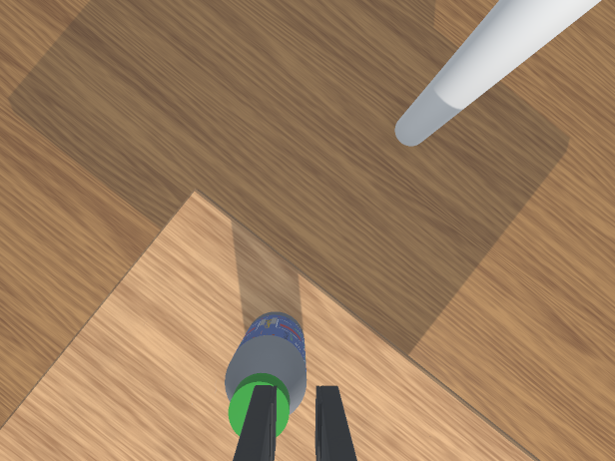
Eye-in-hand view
Operator: What's the distance to the bottle at (268, 365) from the camera position?
(A) 447mm
(B) 1872mm
(C) 219mm
(D) 915mm
Robot: C
Operator: What's the depth of the point at (331, 96) in this frame?
(A) 1123mm
(B) 3228mm
(C) 663mm
(D) 1904mm
Robot: A
Operator: depth from camera for the point at (108, 270)
(A) 3613mm
(B) 1099mm
(C) 1993mm
Robot: B
Operator: Is the point at (169, 390) or is the point at (91, 289) the farther one from the camera?
(A) the point at (169, 390)
(B) the point at (91, 289)
Robot: B
Operator: What is the distance between the point at (108, 270) and the bottle at (268, 365), measured point to point?
(A) 1025mm
(B) 218mm
(C) 472mm
(D) 100mm
Robot: A
